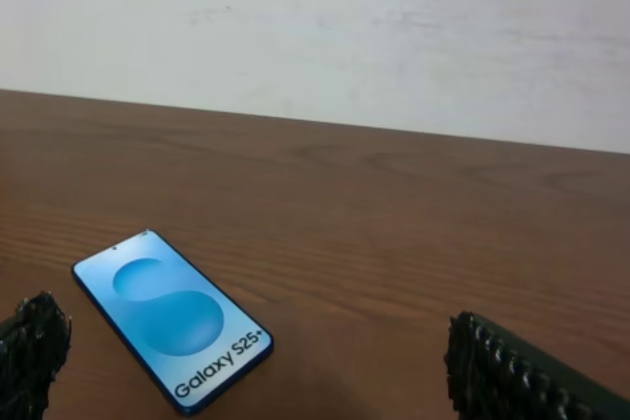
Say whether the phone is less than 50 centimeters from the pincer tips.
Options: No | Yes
Yes
